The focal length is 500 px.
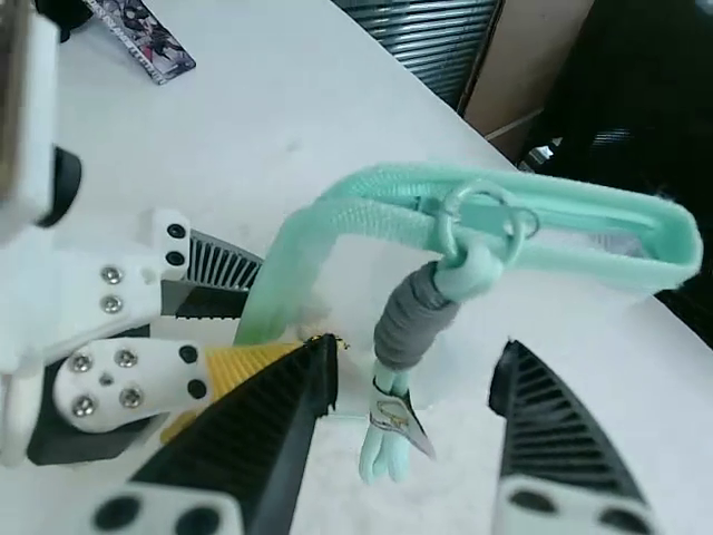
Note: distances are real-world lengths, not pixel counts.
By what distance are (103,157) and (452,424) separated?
1.059 feet

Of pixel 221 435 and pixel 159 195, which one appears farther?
pixel 159 195

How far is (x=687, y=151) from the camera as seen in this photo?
0.526 metres

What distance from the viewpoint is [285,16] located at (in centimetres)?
57.2

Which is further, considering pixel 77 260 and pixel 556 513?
pixel 77 260

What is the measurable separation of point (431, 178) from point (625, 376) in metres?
0.359

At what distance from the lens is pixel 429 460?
31.9cm

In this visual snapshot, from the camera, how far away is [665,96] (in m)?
0.510

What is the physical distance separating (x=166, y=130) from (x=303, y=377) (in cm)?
36.7

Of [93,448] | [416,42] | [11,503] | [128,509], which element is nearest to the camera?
[128,509]

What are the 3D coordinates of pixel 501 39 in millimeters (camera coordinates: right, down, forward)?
(296, -503, 1111)

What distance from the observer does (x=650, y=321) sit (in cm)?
45.4

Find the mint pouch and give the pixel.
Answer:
(557, 223)

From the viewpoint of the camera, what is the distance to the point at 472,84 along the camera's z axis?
3.833ft

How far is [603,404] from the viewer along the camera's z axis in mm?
385

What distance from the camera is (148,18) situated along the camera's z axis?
1.489 ft

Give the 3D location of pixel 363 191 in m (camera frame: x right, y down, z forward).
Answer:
(-0.001, -0.019, 0.126)

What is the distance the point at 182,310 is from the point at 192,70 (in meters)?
0.364
